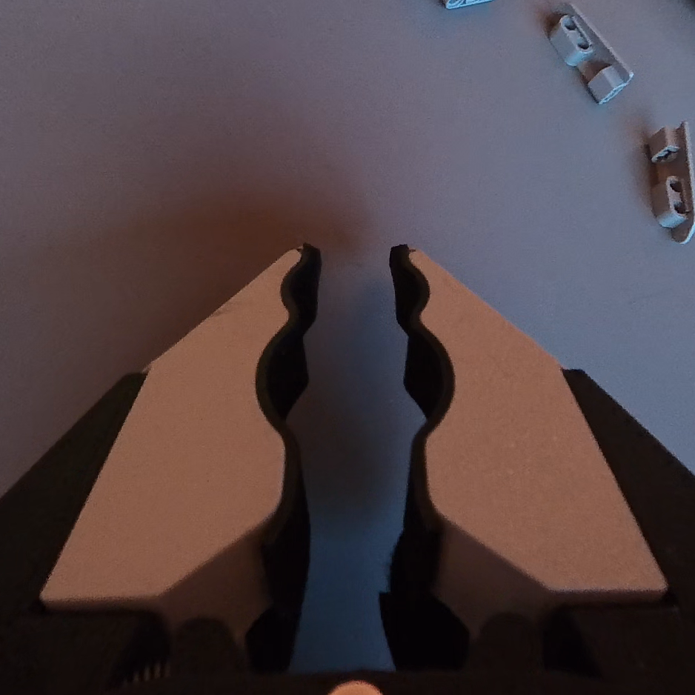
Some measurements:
which one closer to camera, the spot at pixel <196, 232> or the spot at pixel <528, 222>?
Answer: The spot at pixel <196, 232>.
What is the true 3D distance from the spot at pixel <316, 401> to the spot at pixel <132, 188> (mm)?
Answer: 70 millimeters.
How much extra depth does the spot at pixel <616, 58> have over the spot at pixel <132, 188> (mm)?
Answer: 38 millimeters.
Where along the depth axis is the spot at pixel <316, 401>, counting from the camera (mm)?
Answer: 149 millimeters.
How far is the spot at pixel <348, 222> located from the spot at pixel <616, 58> (mm)?
Answer: 111 millimeters.
